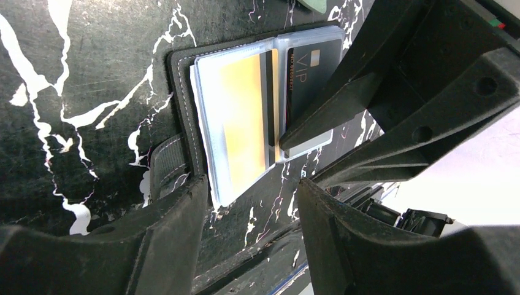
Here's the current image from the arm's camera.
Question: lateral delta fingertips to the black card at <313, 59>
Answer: 1.7 in right

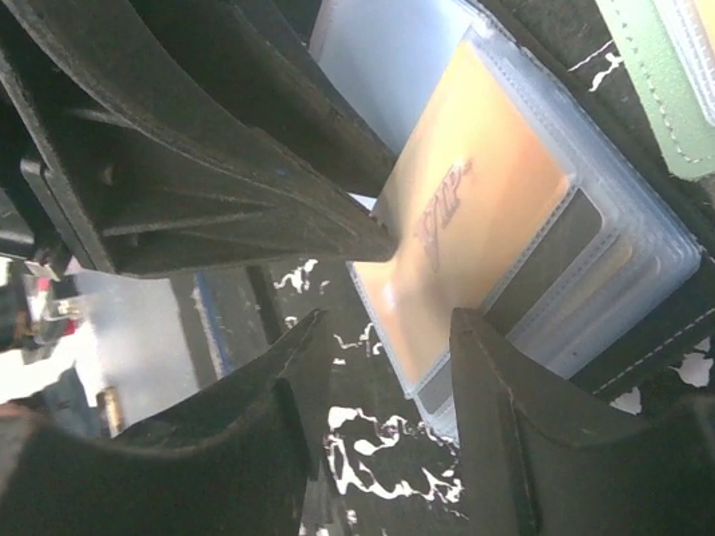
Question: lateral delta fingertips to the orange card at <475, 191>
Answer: 0.8 in right

